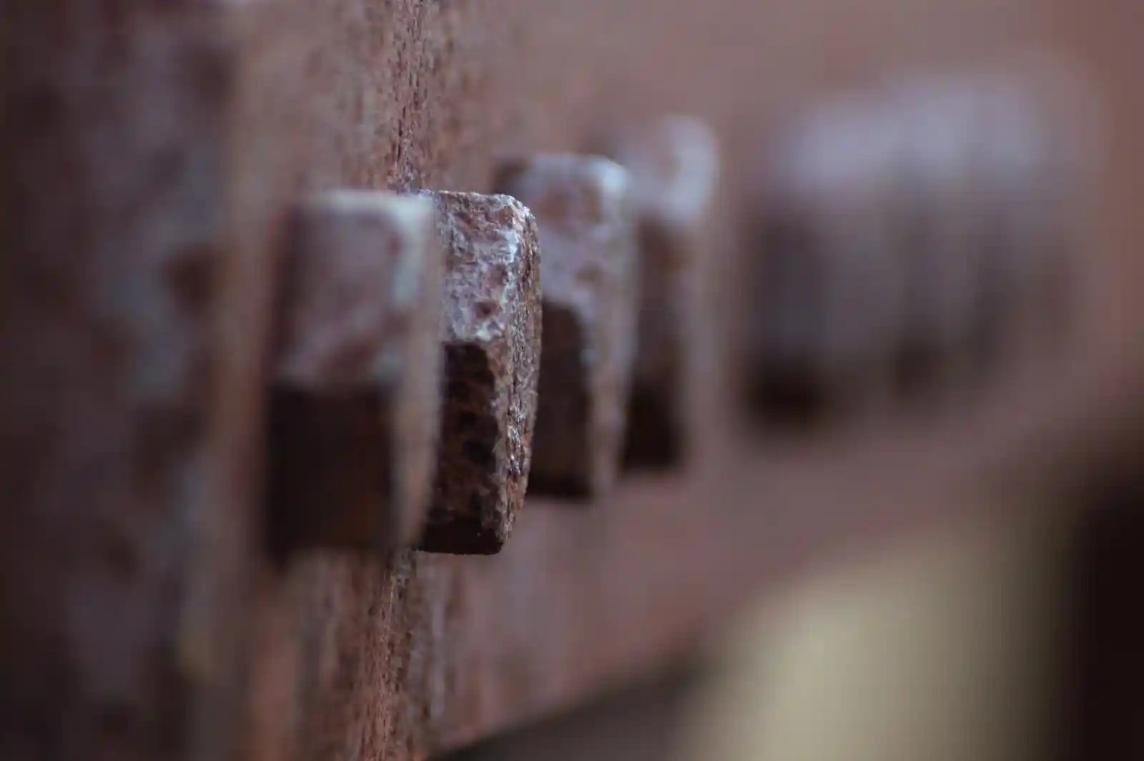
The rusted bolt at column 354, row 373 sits 22.8 centimeters from the camera.
